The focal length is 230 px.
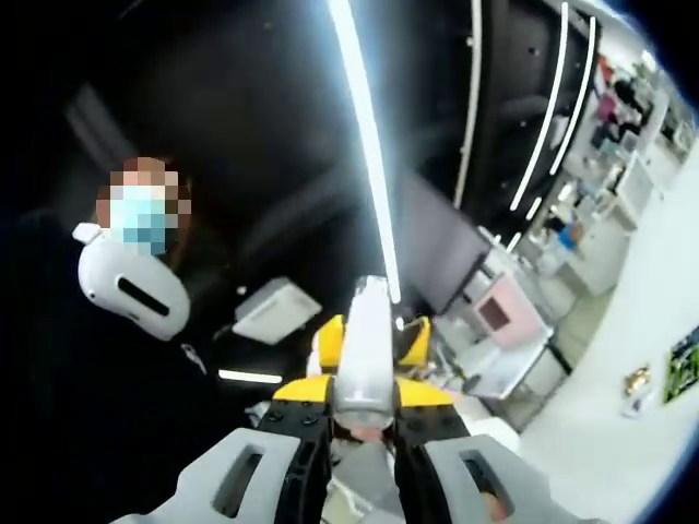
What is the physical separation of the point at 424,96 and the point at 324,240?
209.3cm

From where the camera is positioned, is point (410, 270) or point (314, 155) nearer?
point (410, 270)

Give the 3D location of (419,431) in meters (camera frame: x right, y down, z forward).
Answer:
(0.019, 0.055, 0.065)

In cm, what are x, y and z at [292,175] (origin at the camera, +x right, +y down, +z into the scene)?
(-71.3, -97.8, 209.3)

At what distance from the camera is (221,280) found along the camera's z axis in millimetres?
2257

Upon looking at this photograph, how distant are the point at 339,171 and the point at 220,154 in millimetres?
1245

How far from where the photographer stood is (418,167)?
271.1cm

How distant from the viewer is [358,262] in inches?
132.50

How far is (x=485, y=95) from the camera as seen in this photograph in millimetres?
2041

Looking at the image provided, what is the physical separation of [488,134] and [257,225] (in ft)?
11.246

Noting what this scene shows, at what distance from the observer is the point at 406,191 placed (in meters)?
0.741

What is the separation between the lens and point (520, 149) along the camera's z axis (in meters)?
3.199

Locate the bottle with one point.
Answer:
(365, 347)

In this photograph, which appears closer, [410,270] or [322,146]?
[410,270]

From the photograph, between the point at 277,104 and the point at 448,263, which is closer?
the point at 448,263

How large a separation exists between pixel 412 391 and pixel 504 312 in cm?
74.8

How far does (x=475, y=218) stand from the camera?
432.1 cm

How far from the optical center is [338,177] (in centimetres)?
231.7
